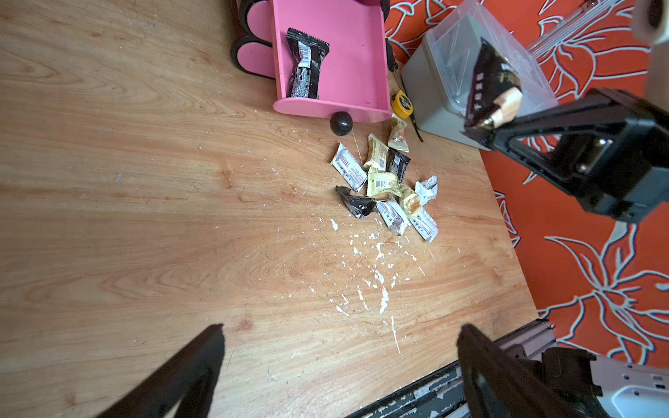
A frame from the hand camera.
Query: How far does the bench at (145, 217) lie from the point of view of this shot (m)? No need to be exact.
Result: 0.24 m
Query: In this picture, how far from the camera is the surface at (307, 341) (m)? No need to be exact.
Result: 0.29 m
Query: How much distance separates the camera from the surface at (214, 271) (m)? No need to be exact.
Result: 0.26 m
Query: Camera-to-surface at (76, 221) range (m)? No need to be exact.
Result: 0.21 m
